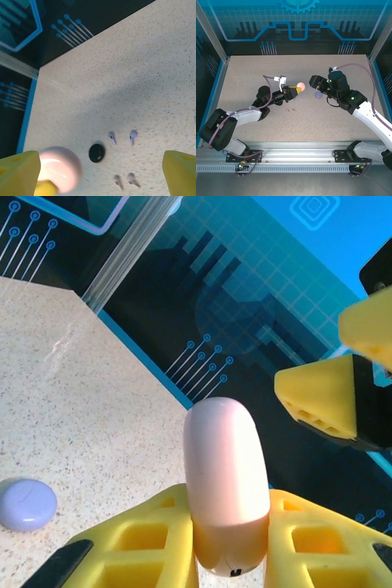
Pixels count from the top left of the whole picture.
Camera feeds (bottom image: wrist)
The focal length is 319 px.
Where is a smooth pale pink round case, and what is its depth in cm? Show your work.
Location: (223, 482)
Edges: (186, 491), (268, 482)
Span in the image = √((268 - 186)² + (491 - 482)²) = 82 px
Real span ≈ 2.0 cm
Distance from the camera = focal length · real span / span in the image = 319 · 2.0 / 82 = 7.8 cm
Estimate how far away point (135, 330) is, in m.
0.769
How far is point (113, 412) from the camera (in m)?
0.497
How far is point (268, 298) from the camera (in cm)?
67.0
